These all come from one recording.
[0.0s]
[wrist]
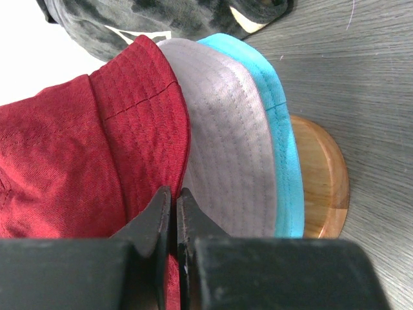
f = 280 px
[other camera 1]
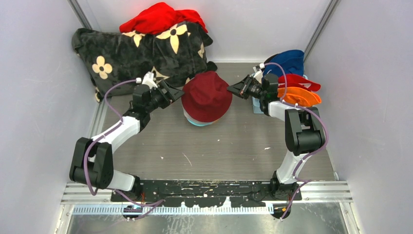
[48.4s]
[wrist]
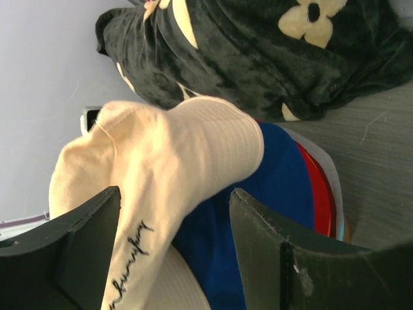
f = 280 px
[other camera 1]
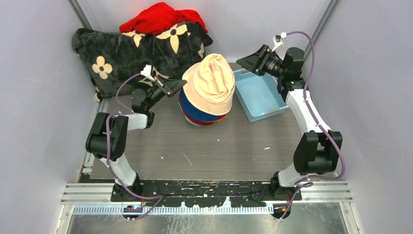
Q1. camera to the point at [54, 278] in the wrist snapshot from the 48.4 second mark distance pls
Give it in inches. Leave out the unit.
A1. 2.6

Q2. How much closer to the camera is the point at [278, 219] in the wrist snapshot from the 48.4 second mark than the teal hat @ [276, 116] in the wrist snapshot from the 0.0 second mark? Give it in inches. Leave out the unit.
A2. 2.4

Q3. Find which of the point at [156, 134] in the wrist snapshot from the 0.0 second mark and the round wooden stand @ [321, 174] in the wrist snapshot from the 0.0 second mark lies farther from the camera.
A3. round wooden stand @ [321, 174] in the wrist snapshot from the 0.0 second mark

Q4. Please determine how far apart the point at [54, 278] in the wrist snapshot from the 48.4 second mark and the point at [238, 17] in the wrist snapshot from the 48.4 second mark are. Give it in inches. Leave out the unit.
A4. 14.2

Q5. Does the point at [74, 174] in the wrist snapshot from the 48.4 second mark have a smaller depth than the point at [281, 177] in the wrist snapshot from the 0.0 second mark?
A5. no

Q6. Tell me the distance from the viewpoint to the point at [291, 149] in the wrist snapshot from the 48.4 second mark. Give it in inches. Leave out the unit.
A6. 11.0

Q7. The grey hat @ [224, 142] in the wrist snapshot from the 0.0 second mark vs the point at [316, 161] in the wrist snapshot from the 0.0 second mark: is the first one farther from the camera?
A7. no

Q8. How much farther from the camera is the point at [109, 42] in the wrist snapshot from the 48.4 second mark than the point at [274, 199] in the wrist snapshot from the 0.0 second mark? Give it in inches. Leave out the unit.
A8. 21.5

